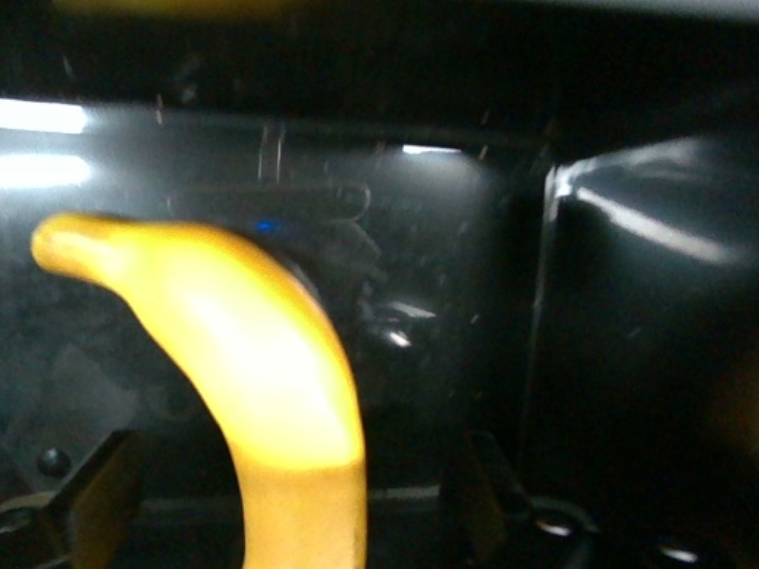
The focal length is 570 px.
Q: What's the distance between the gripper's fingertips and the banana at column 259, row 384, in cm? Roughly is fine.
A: about 5 centimetres
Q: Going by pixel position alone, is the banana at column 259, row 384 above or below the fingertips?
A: above
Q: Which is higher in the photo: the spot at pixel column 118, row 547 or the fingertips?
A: the fingertips
